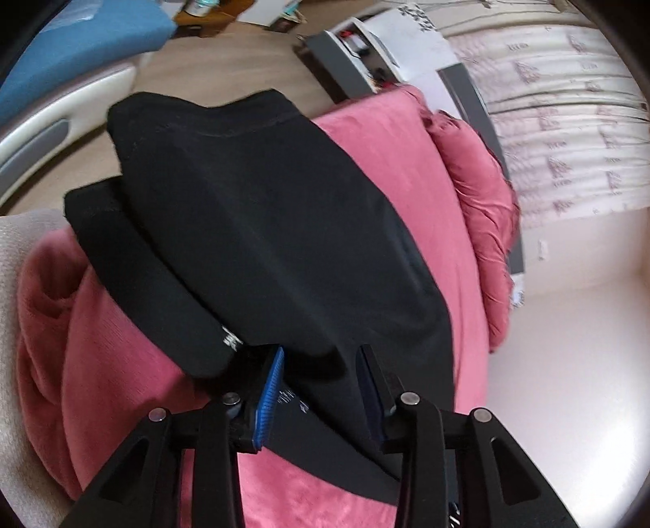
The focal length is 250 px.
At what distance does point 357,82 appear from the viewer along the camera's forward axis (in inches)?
41.64

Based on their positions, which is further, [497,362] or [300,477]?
[497,362]

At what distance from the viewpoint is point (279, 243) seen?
0.147m

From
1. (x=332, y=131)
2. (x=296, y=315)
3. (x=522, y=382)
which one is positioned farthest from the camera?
(x=522, y=382)

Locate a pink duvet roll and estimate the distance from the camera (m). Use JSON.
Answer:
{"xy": [484, 228], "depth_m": 1.013}

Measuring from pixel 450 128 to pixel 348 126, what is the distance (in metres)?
0.822

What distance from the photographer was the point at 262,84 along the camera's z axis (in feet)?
2.602

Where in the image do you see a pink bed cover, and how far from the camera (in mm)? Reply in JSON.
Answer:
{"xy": [406, 183], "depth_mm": 395}

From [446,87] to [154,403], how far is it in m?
1.887

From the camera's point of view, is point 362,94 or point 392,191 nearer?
point 392,191

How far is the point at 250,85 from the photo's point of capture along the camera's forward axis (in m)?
0.743

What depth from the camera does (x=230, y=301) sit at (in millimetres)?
112

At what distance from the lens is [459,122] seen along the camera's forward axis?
0.816 m

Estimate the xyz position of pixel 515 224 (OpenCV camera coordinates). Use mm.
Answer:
(1576, -459, 1525)

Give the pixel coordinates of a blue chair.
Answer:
[81,45]

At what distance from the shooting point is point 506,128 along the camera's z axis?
43.81 inches

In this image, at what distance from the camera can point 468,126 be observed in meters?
0.849

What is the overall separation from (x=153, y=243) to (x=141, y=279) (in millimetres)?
18

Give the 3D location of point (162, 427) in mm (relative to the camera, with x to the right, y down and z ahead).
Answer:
(-48, 44, 54)

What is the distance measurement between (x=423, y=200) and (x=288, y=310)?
17.13 inches
